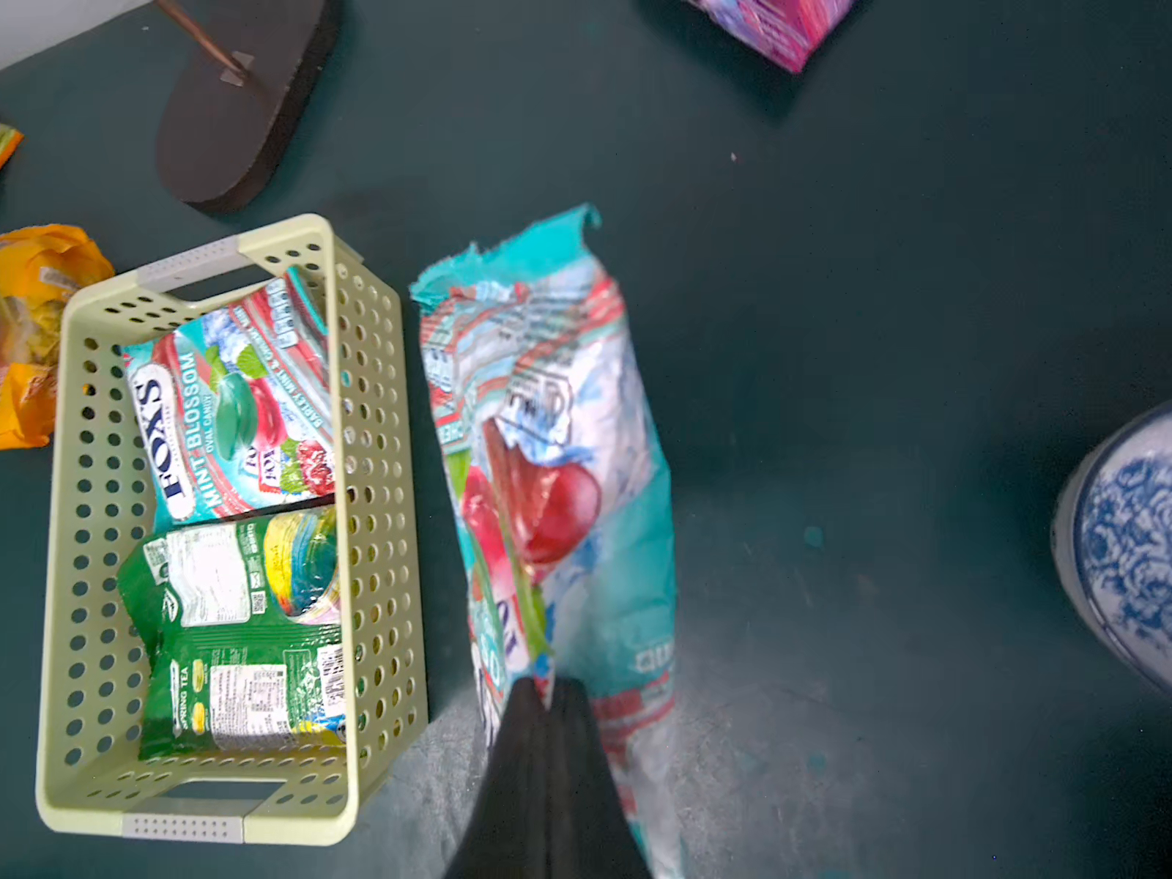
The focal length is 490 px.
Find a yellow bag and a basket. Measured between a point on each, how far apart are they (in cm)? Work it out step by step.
Yellow bag: pixel (2, 288), depth ~ 39.1 cm
Basket: pixel (94, 789), depth ~ 28.1 cm
Gap in the image plane ~ 34.3 cm
Depth gap = 39.1 - 28.1 = 11.0 cm
Total distance = sqrt(gap in the image plane**2 + depth gap**2) = sqrt(34.3**2 + 11.0**2) = 36.0 cm
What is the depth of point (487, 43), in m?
0.368
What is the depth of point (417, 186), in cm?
36.6
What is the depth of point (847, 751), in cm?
24.3
